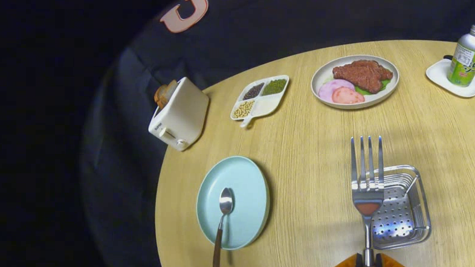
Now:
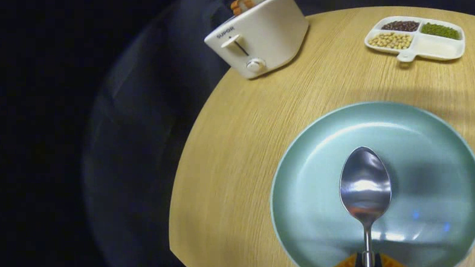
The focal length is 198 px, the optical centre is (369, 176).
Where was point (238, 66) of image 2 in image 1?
[172, 144]
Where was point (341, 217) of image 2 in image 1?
[224, 217]
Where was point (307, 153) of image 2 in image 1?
[208, 189]
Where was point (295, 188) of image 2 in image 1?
[207, 208]
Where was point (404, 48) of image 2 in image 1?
[248, 114]
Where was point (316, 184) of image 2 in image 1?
[214, 204]
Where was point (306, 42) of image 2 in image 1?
[207, 118]
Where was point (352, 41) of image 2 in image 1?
[228, 113]
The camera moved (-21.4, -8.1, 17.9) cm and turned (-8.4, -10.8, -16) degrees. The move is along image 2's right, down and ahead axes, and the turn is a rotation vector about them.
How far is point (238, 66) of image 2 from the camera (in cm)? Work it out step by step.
In image 1: (172, 144)
Lens distortion: too large to triangulate
Depth by eye ≈ 25.0 cm
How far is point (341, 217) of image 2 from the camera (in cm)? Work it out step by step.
In image 1: (224, 217)
Lens distortion: too large to triangulate
Depth by eye ≈ 20.1 cm
